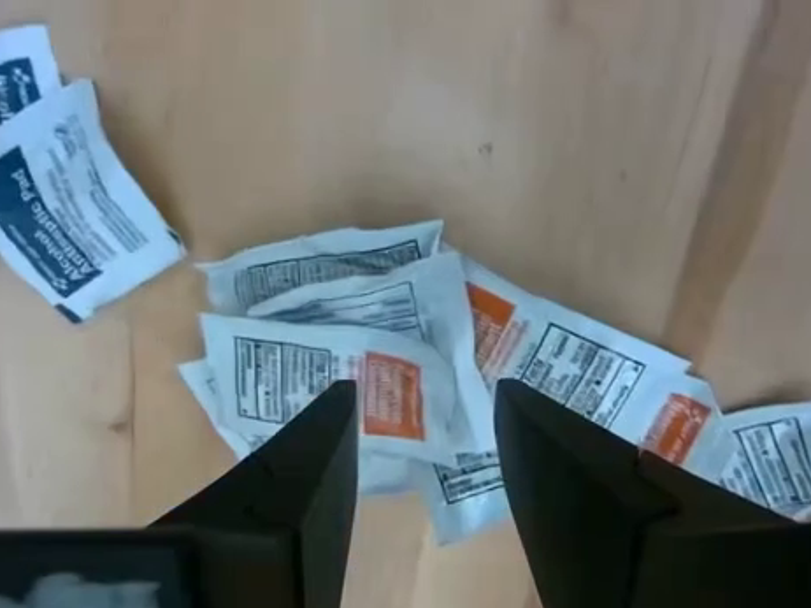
Of the orange-printed packet seen at (276, 361) and the blue-printed alcohol pad packet seen at (55, 201), the manipulator's fingertips sit nearer to the orange-printed packet.
